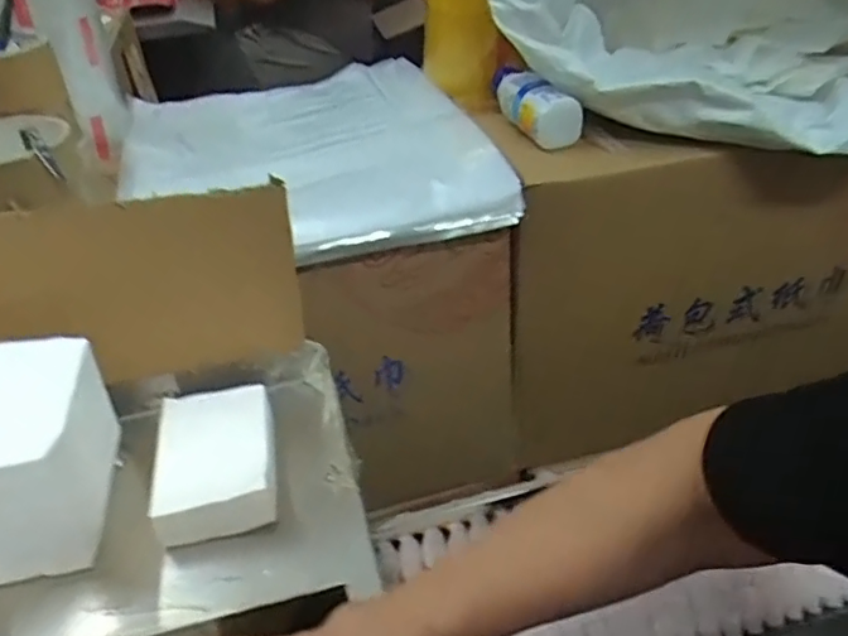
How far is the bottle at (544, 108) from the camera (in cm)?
70.6
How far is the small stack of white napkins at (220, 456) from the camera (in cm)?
44.8
